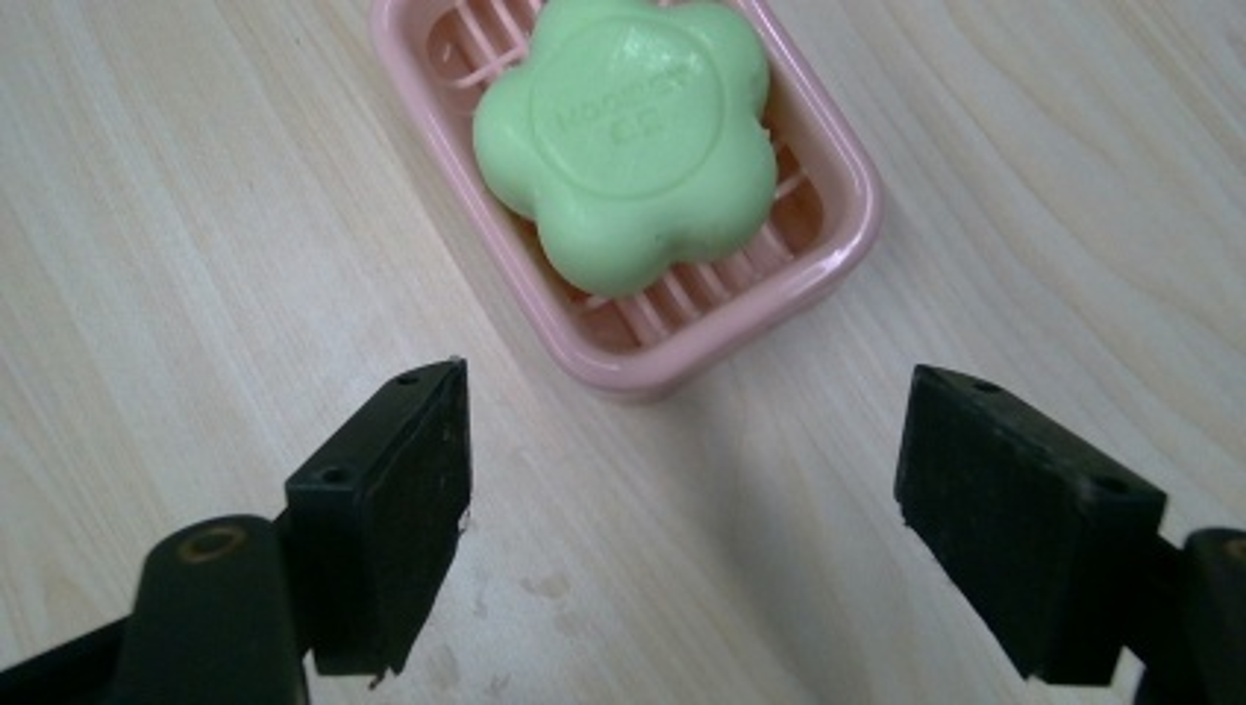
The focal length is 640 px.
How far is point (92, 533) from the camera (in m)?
0.17
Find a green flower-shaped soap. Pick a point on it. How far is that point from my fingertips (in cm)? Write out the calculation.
Where the fingertips would meet: at (672, 401), depth ~ 11.2 cm
Green flower-shaped soap: at (630, 136), depth ~ 12.4 cm
Ahead = object depth - fingertip depth = 12.4 - 11.2 = 1.2 cm
Right of the fingertips ~ -0.7 cm
Down from the fingertips ~ -5.1 cm
Distance = sqrt(ahead**2 + right**2 + down**2) = sqrt(1.2**2 + (-0.7)**2 + (-5.1)**2) = 5.3 cm
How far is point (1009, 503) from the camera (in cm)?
7.3
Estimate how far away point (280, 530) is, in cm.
6.6
